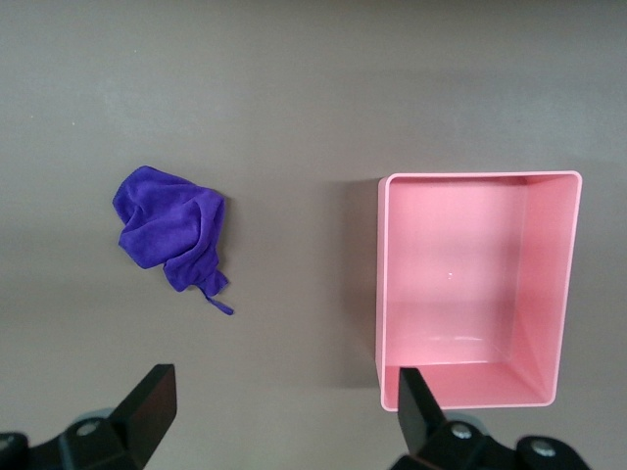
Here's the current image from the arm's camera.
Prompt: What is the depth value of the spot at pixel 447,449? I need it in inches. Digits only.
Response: 3.8

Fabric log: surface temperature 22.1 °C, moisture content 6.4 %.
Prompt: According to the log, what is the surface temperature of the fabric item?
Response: The surface temperature of the fabric item is 22.1 °C.

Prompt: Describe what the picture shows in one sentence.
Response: A crumpled purple cloth lies to the left of an empty pink bin on a plain grey surface, with two black gripper fingers at the bottom edge.

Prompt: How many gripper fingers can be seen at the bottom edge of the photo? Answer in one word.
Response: Two

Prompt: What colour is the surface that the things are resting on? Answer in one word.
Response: Grey

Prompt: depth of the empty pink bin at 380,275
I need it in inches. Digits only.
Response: 20.7

